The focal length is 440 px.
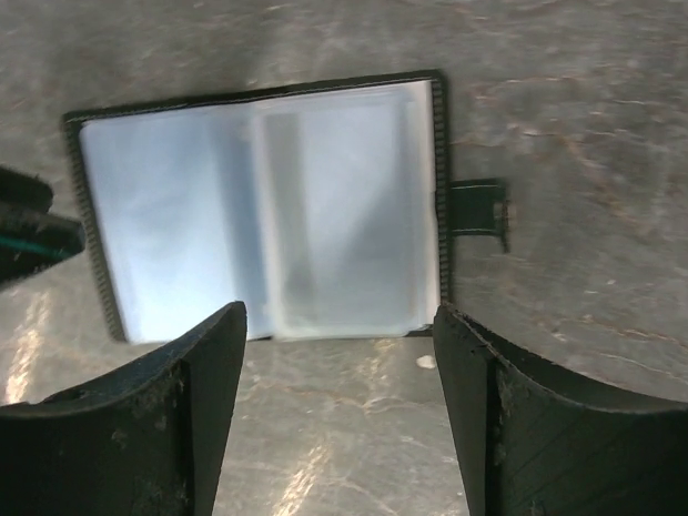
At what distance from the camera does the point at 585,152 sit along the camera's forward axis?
0.522ft

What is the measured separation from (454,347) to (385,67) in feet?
0.344

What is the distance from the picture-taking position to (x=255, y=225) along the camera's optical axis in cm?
17.6

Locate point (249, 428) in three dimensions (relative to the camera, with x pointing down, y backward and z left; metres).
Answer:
(0.083, -0.211, 0.046)

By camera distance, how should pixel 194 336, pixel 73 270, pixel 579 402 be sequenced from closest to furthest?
pixel 579 402 < pixel 194 336 < pixel 73 270

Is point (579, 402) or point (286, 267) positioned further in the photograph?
point (286, 267)

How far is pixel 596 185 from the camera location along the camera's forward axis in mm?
162

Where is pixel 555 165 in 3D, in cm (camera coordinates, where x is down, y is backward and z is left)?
(-3.4, -16.2, -7.9)

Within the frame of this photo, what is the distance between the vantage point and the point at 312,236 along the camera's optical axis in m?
0.173

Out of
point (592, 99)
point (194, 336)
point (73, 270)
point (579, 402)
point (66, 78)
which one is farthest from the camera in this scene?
point (73, 270)

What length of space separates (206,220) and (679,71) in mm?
181

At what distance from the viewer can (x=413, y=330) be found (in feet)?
0.588

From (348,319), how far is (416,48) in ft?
0.350

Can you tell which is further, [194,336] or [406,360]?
[406,360]

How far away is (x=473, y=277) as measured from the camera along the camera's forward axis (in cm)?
17.7

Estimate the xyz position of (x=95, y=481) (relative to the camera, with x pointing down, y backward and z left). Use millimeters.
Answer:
(31, -60, 35)

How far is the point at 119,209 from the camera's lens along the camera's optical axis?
18.4cm

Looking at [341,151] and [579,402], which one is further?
[341,151]

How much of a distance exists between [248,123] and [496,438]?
137 millimetres

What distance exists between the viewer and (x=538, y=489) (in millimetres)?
73

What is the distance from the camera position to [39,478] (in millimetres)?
53

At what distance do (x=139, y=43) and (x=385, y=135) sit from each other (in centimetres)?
10.5

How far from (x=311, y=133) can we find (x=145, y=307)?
0.108 meters
